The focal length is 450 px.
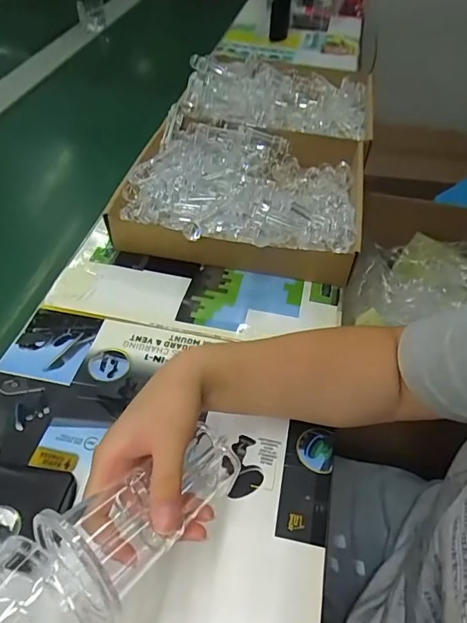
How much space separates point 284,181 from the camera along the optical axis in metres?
0.672

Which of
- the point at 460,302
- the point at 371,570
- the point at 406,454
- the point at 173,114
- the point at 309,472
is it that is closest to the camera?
the point at 309,472

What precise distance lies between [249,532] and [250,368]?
13.0 centimetres

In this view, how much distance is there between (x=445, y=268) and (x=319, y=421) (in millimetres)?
570

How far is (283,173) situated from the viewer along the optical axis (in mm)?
683

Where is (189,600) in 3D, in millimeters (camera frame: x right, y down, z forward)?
(-32, 210, 327)

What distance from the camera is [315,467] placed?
397 millimetres

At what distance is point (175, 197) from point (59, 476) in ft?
1.110

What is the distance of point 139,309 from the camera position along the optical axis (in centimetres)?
51.4

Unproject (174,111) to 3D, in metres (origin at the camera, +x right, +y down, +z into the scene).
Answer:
(-0.092, -0.311, 0.700)

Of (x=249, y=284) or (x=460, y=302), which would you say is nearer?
(x=249, y=284)

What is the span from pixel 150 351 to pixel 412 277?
60.7 centimetres

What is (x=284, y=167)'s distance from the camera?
2.269 feet

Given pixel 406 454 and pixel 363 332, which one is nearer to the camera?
pixel 363 332

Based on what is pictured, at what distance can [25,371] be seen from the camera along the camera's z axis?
1.478ft

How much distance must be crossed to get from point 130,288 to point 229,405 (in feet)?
0.769

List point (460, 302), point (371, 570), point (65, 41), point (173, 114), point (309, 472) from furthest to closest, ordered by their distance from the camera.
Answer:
point (65, 41) → point (460, 302) → point (173, 114) → point (371, 570) → point (309, 472)

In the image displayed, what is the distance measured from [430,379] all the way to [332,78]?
68.1cm

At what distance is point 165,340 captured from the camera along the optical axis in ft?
1.599

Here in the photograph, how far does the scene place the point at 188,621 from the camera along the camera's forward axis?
0.319m

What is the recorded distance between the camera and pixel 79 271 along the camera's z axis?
55.0cm

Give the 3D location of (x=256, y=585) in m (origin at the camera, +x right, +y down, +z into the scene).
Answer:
(0.017, 0.205, 0.337)

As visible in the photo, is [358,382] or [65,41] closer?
[358,382]
